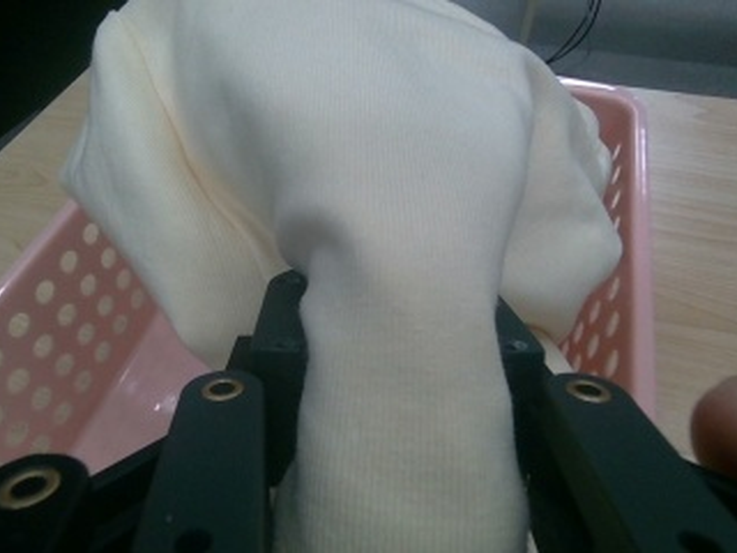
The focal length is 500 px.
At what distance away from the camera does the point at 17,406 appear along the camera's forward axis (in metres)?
0.178

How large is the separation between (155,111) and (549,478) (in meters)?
0.109

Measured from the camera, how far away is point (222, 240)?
0.110m

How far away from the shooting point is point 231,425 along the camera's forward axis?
6.3 cm

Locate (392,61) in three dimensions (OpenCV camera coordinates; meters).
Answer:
(0.004, -0.038, 0.089)

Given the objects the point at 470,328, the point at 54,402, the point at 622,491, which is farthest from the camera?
the point at 54,402

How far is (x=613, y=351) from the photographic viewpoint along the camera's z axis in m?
0.164

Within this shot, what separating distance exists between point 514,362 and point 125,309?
202 mm

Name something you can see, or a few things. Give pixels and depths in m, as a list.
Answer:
- cream cloth (388, 208): 0.078 m

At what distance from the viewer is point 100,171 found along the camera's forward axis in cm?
11.6

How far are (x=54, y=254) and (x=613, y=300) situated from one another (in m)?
0.204

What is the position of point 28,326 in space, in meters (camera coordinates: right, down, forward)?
(-0.126, 0.018, 0.177)

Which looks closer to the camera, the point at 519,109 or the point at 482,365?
the point at 482,365

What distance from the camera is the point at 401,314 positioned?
0.073 metres

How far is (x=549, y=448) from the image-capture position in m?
0.073

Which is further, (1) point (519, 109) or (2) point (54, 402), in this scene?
(2) point (54, 402)

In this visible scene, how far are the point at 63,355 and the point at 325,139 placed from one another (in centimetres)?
17.3

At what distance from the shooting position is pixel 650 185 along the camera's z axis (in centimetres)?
30.8
